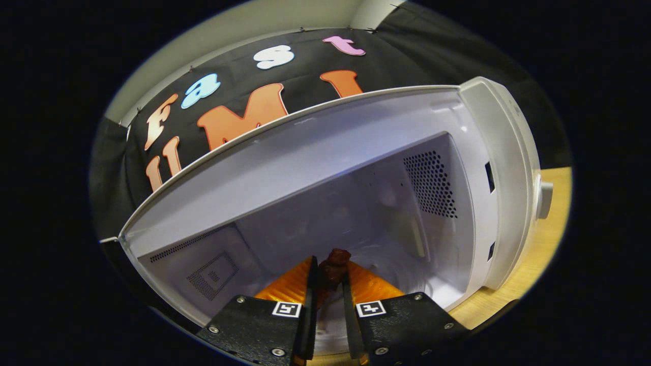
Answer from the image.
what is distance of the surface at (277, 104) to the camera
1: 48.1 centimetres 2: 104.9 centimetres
1: 48.1 centimetres
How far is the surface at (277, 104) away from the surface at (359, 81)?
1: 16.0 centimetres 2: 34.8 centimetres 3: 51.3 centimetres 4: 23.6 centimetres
2: 34.8 centimetres
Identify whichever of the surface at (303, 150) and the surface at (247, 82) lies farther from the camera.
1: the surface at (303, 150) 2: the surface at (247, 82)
2: the surface at (247, 82)
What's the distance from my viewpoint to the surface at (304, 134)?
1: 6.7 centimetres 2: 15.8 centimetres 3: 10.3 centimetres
1: 6.7 centimetres
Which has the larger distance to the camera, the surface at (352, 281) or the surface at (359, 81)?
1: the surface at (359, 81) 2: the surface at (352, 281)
1: the surface at (359, 81)
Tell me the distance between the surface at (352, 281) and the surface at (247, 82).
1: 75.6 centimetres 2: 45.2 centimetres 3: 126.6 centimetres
1: 75.6 centimetres
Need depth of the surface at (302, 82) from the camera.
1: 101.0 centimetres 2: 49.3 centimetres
2: 49.3 centimetres
